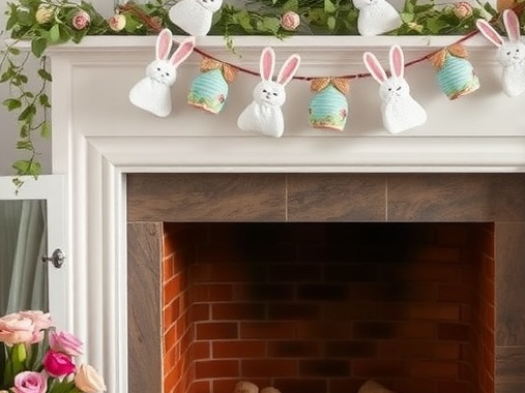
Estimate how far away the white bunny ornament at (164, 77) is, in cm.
256.4
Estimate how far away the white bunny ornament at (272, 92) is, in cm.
256.2
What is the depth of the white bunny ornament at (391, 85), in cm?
256.6
